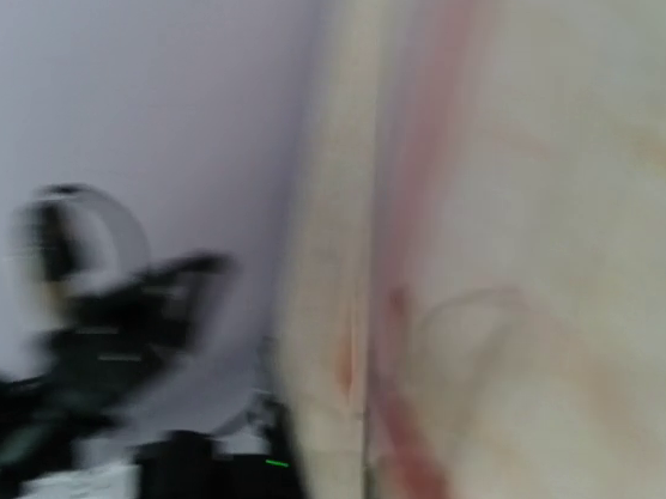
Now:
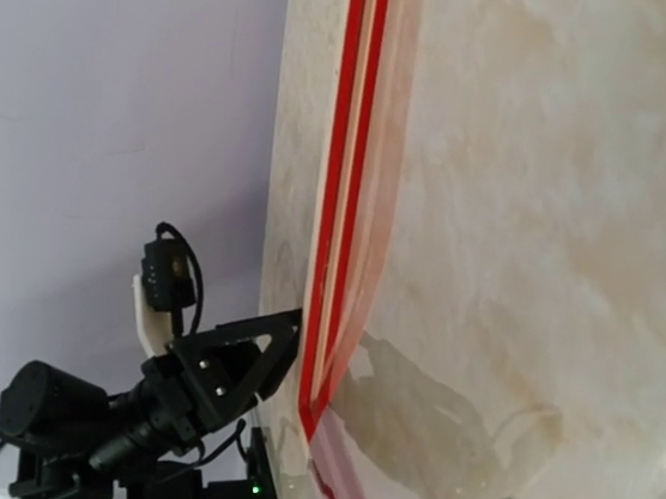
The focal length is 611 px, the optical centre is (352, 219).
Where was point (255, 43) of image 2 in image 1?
[304, 6]
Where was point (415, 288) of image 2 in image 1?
[530, 145]
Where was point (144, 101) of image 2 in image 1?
[188, 56]
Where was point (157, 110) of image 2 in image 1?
[200, 67]
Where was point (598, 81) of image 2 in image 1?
out of view
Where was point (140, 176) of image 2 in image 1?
[177, 135]
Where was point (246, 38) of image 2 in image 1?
[295, 1]
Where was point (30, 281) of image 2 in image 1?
hidden
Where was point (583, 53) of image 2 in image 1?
out of view
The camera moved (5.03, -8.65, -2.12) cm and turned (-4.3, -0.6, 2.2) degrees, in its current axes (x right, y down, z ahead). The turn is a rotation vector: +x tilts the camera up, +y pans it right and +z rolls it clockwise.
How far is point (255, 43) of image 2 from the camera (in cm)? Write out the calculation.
Match in image 1: (304, 6)
Lens distortion: too large to triangulate
Estimated depth ≈ 65.3 cm
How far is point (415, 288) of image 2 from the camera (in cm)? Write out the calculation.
Match in image 1: (530, 145)
Lens distortion: small
With the camera's turn undone = (530, 145) rotated by (4.3, 0.6, -2.2) degrees = (535, 91)
Disparity in y = 91 − 288 = -197 px
Pixels from centre = 91 − 219 = -128 px
Depth = (focal length × move down − pixels from centre × move ahead) / disparity = (611 × (-8.65) − (-128) × (-2.12)) / (-197) = (-5285.15 − 271.36) / (-197) = -5556.51 / (-197) = 28.2 cm
